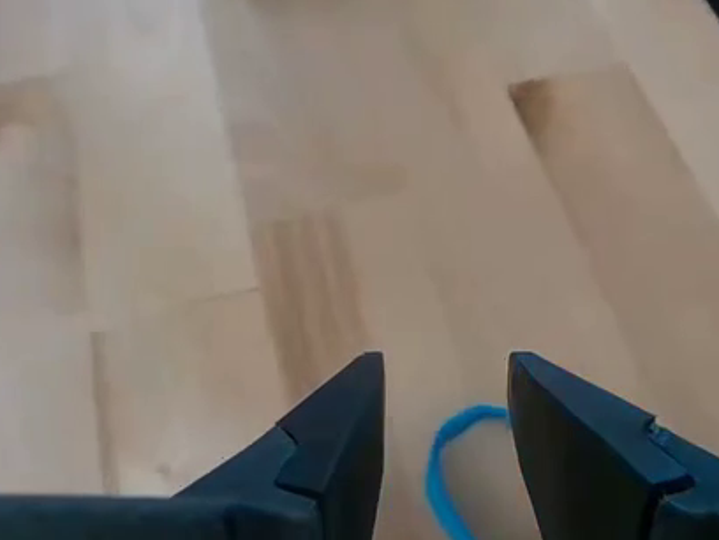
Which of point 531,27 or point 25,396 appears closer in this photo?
point 25,396

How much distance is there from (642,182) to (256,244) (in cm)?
12.2

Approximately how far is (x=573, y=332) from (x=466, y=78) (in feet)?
0.315

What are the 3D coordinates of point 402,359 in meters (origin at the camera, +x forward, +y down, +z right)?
(0.153, 0.024, 0.012)

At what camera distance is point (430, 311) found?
0.523 feet

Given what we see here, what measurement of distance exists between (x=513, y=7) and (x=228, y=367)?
0.542 ft

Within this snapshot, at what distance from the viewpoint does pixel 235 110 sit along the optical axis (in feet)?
0.634

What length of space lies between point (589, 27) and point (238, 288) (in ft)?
0.518

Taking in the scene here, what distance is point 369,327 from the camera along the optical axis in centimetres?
15.8

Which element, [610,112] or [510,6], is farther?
[510,6]

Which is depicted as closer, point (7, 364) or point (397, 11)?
point (7, 364)

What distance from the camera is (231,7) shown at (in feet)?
0.704

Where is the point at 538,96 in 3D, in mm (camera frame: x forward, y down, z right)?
(193, -59, 61)

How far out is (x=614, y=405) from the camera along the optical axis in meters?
0.078

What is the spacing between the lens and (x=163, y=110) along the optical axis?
19.4 centimetres

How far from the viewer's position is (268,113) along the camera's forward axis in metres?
0.192

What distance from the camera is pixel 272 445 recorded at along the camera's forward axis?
0.069 meters

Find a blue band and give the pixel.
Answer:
[437, 486]
